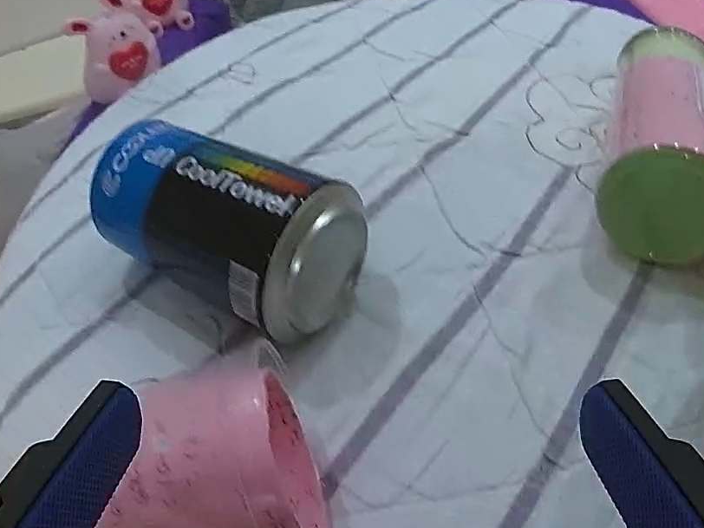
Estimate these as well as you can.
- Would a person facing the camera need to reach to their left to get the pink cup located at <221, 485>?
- no
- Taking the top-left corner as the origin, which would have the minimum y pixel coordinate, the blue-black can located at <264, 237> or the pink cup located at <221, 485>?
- the blue-black can
